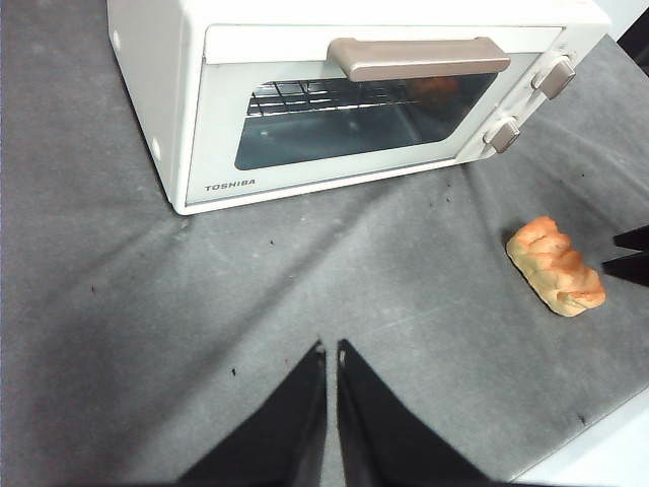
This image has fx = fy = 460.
Input: quick check: the whole bread left or right of the tool tip
A. right
B. left
Output: A
